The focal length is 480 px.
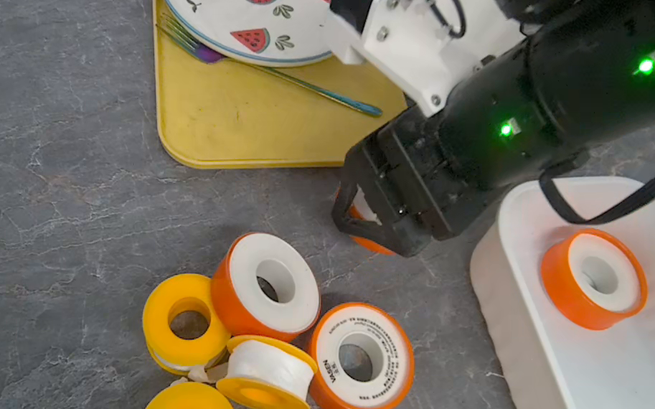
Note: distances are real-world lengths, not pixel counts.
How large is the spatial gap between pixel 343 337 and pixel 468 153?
0.138m

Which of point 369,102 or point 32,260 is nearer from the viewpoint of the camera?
point 32,260

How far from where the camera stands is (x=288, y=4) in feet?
1.614

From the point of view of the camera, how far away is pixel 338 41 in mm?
294

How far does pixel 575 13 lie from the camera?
20.8 centimetres

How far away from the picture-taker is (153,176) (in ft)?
1.208

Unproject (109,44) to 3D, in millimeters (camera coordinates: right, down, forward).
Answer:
(-197, -133, 424)

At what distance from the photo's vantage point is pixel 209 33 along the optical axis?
440 millimetres

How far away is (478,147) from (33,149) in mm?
317

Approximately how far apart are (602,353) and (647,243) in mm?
89

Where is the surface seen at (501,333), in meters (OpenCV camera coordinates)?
(0.120, 0.087, 0.349)

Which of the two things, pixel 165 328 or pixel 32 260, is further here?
pixel 32 260

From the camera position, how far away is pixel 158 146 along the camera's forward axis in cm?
38.3

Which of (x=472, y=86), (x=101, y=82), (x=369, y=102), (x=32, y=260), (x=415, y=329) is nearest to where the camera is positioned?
(x=472, y=86)

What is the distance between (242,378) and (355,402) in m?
0.078

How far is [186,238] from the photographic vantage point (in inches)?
13.72

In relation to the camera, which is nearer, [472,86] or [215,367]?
[472,86]

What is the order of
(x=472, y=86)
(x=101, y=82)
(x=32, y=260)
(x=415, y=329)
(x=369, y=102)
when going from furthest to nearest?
(x=369, y=102), (x=101, y=82), (x=415, y=329), (x=32, y=260), (x=472, y=86)

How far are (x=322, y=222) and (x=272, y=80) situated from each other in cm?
14.2

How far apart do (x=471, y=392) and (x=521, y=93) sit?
0.207 metres

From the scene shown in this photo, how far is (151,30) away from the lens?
0.444m

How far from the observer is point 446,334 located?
14.31 inches

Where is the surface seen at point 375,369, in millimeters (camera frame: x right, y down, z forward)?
(31, 107, 327)
